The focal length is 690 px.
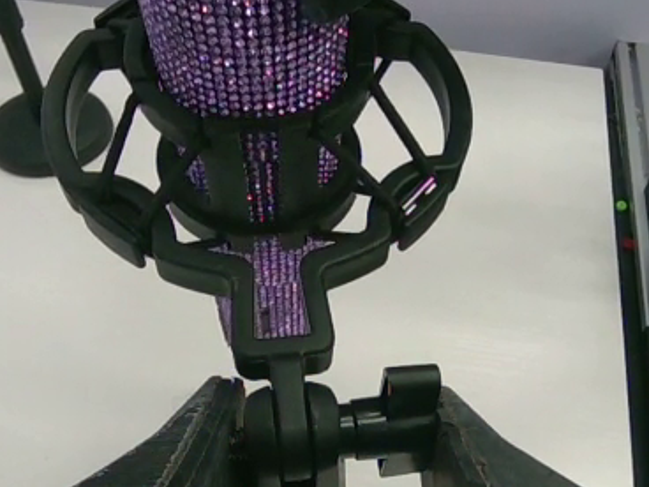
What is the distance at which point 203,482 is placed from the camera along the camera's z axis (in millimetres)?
90

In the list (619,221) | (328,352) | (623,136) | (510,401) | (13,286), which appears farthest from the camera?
(623,136)

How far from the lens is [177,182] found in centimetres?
14.9

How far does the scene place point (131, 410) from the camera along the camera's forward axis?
458mm

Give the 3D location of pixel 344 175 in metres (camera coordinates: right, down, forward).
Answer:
(0.005, -0.015, 0.158)

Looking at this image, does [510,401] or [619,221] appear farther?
[619,221]

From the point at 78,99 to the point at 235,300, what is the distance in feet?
0.240

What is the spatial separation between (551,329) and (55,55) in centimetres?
54.8

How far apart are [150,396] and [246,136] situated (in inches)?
14.27

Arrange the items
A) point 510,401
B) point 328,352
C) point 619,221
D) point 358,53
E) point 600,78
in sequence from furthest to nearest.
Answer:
point 600,78 > point 619,221 > point 510,401 > point 358,53 > point 328,352

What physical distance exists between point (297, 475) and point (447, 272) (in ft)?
1.417

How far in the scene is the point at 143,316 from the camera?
0.508 meters

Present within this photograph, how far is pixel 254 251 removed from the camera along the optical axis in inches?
6.06

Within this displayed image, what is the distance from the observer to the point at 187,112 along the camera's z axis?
0.459 ft

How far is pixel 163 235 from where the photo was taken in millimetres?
143

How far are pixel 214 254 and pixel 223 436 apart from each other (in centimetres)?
4.1

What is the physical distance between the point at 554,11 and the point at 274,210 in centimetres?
67.0

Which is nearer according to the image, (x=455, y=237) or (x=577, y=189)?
(x=455, y=237)

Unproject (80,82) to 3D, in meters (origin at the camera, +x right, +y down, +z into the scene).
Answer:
(-0.058, -0.038, 0.172)

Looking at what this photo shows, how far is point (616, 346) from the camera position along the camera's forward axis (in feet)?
1.609

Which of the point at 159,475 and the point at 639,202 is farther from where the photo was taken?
the point at 639,202

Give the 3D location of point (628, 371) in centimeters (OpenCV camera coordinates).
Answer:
(21.8, 9.1, 48.1)

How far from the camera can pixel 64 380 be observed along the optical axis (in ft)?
1.551
